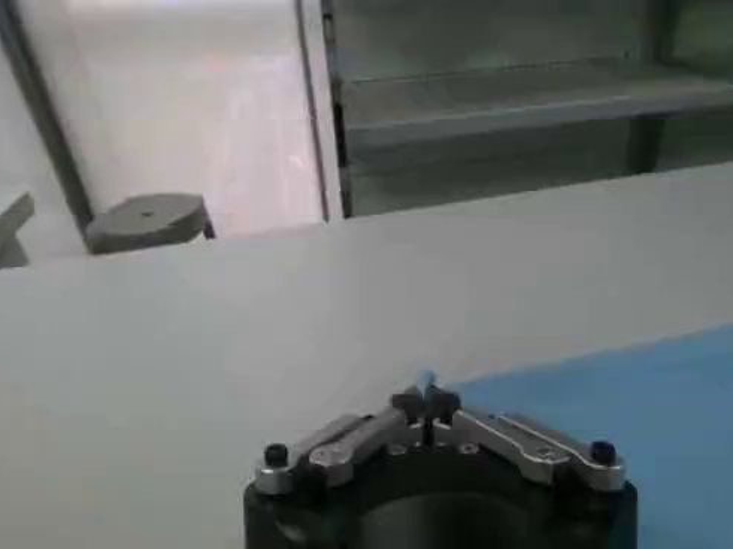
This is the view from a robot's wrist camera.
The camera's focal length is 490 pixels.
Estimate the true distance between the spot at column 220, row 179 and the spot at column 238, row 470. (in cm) 140.7 cm
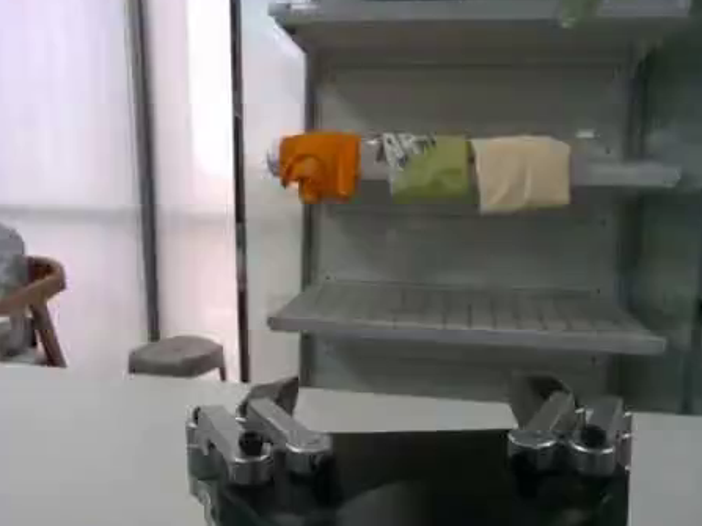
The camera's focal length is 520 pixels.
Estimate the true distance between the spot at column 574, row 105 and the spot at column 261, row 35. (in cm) 84.9 cm
